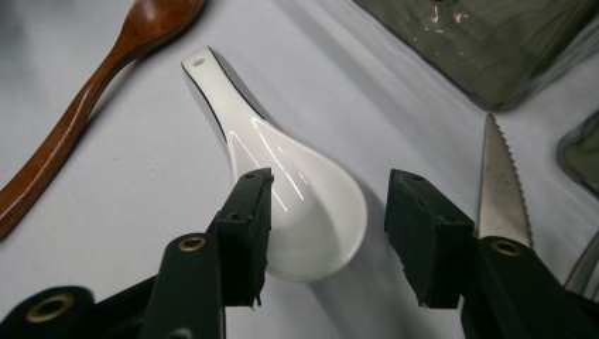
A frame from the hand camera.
> For my depth test, please say which of point (x=28, y=150) and the serrated knife blade @ (x=497, y=175) is the farther object.
Point (x=28, y=150).
> Depth reading at the spoon @ (x=297, y=175)?
Approx. 10.3 cm.
> Please estimate how far the spoon @ (x=297, y=175) lies from the serrated knife blade @ (x=497, y=175).
Approx. 7.3 cm.
> Taking depth into account, what's the distance between point (x=238, y=167) and point (x=403, y=221)?
Approx. 6.0 cm.
> What's the depth to point (x=238, y=167)?
Approx. 11.2 cm.
> Need depth of point (x=507, y=192) from the camera.
Approx. 10.8 cm.
> Depth difference? point (x=26, y=157) vs. point (x=346, y=221).
Approx. 6.6 cm.
> What depth does the camera see point (x=403, y=221) at?
Approx. 8.3 cm.
